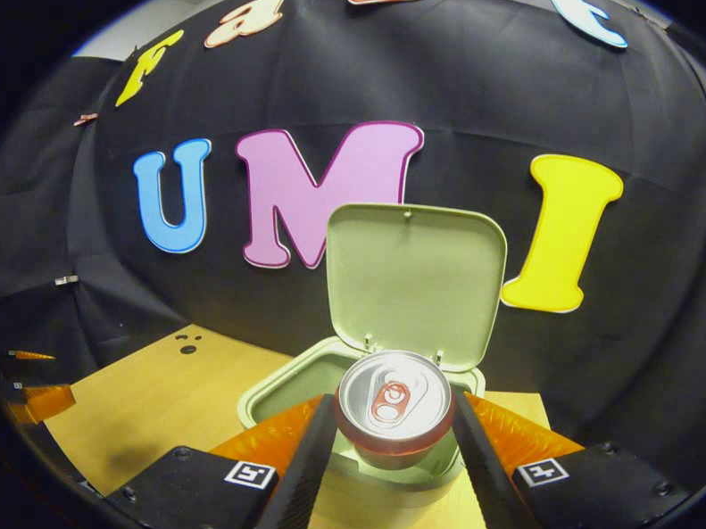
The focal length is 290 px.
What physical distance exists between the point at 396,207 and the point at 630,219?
0.399m

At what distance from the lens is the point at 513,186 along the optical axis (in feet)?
1.158

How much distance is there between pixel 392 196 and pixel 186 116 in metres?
0.529

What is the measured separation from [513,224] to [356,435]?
0.391 m

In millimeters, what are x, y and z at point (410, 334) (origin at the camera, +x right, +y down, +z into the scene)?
(63, 89, 305)

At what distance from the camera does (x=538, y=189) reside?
0.338 m

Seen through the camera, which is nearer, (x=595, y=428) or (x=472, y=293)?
(x=472, y=293)

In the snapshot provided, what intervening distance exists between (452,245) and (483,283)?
5.0cm

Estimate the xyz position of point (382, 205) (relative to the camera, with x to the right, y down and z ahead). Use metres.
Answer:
(0.027, -0.065, 0.269)

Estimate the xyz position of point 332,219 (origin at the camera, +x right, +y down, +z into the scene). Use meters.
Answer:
(-0.023, -0.055, 0.309)

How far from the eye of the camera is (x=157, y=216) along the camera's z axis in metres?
0.597

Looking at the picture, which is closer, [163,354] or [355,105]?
[355,105]

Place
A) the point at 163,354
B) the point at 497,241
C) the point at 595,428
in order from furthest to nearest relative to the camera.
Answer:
the point at 163,354, the point at 595,428, the point at 497,241

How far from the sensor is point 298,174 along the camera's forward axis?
18.39 inches

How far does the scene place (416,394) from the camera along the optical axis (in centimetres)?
11.5

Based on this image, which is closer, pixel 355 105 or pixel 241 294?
pixel 355 105

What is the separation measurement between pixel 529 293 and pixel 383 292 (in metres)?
0.276

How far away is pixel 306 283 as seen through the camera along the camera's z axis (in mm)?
558

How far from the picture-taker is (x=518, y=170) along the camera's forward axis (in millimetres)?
341

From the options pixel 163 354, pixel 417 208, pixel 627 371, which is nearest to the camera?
pixel 417 208

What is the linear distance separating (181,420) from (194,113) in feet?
2.493

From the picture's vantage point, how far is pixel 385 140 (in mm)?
397

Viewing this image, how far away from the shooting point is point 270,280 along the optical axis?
0.591 metres
